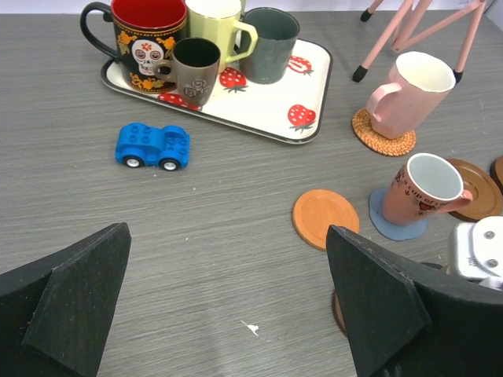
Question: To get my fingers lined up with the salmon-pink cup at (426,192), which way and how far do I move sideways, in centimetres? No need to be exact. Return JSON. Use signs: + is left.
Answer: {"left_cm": -22}

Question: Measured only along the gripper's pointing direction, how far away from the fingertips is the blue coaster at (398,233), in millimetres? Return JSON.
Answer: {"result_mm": 163}

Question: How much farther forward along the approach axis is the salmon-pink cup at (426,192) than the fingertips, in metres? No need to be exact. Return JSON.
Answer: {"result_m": 0.16}

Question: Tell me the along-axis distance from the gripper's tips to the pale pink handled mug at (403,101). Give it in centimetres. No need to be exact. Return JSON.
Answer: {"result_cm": 31}

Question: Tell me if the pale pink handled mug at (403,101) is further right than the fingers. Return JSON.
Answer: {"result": true}

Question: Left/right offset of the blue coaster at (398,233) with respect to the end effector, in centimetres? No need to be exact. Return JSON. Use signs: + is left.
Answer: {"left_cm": -23}

